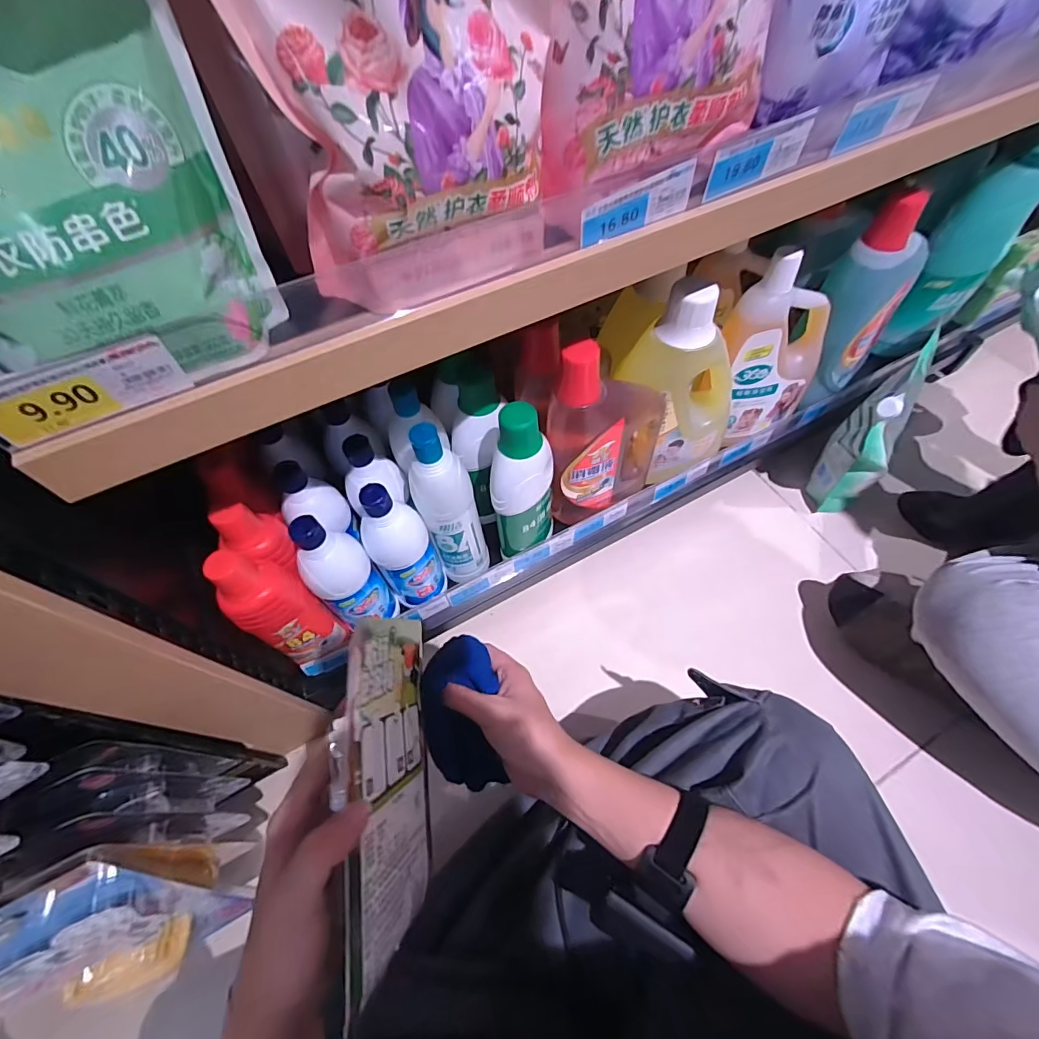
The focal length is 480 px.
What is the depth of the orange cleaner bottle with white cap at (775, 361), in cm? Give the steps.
Edge pixels: (777, 251), (733, 444)
True size ≈ 26.1 cm
Size in pixels = √((777 − 733)² + (444 − 251)²) = 198 px
Depth = focal length × true size / size in pixels = 480 × 26.1 / 198 = 63.3 cm
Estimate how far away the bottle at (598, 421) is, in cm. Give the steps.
Edge pixels: (598, 345), (557, 522)
True size ≈ 21.8 cm
Size in pixels = √((598 − 557)² + (522 − 345)²) = 182 px
Depth = focal length × true size / size in pixels = 480 × 21.8 / 182 = 57.5 cm
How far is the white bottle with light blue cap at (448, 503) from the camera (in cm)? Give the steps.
Edge pixels: (412, 426), (480, 575)
True size ≈ 18.4 cm
Size in pixels = √((480 − 412)² + (575 − 426)²) = 164 px
Depth = focal length × true size / size in pixels = 480 × 18.4 / 164 = 53.9 cm
